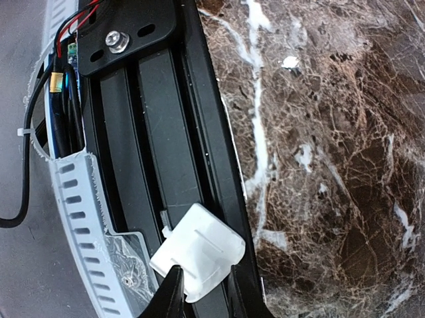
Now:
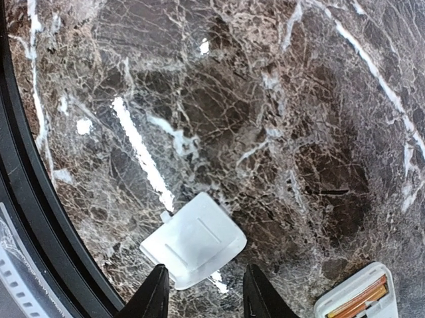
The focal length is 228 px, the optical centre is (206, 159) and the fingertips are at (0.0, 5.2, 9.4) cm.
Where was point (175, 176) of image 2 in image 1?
[392, 264]
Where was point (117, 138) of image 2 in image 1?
[361, 218]
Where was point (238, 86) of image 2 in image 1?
out of view
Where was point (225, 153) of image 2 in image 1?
out of view
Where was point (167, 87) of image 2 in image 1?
[417, 182]
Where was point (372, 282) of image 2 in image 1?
out of view
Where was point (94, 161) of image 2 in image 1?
[327, 234]
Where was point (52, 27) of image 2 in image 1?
[292, 36]
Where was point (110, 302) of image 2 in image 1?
out of view
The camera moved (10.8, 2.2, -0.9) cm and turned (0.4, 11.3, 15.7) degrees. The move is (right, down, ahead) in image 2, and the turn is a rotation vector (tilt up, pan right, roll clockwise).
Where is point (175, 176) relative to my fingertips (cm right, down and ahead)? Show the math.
Match in image 1: (392, 264)
Lens distortion: too large to triangulate
Depth ≈ 11.3 cm
Right of the camera = (x - centre x) * depth / focal length = (175 - 206) * 11.3 / 228 = -1.5 cm
Down from the camera = (y - centre y) * depth / focal length = (176 - 159) * 11.3 / 228 = 0.8 cm
From the fingertips = (right, down, depth) - fingertips = (-1.5, 0.8, 11.3) - (0.0, 5.2, 9.4) = (-1.5, -4.4, 1.9) cm
Is that point where the fingertips would close? no
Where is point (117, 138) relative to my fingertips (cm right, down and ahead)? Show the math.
Match in image 1: (361, 218)
Lens distortion: too large to triangulate
Depth ≈ 11.3 cm
Right of the camera ≈ -4.7 cm
Down from the camera ≈ -1.1 cm
From the fingertips = (right, down, depth) - fingertips = (-4.7, -1.1, 11.3) - (0.0, 5.2, 9.4) = (-4.7, -6.3, 1.9) cm
Is that point where the fingertips would close? no
